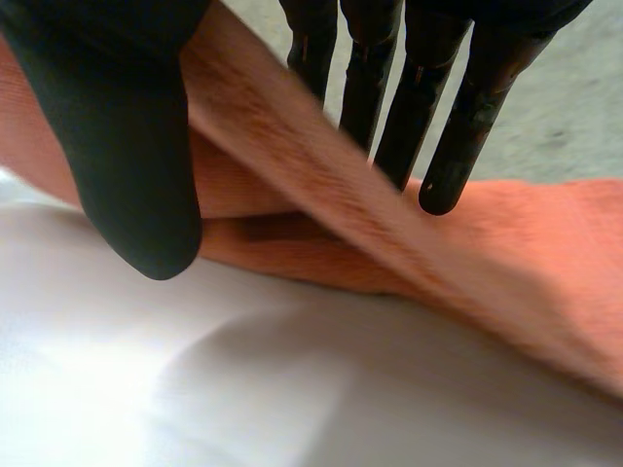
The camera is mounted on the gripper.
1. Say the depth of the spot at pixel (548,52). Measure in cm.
47.8 centimetres
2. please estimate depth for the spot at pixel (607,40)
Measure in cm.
44.9 centimetres
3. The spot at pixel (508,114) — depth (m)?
0.515 metres
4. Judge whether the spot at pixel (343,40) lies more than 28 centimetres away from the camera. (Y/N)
Y
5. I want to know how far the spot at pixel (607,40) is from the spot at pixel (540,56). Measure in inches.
2.6 inches
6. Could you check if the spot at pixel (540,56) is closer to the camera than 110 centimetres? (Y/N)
Y
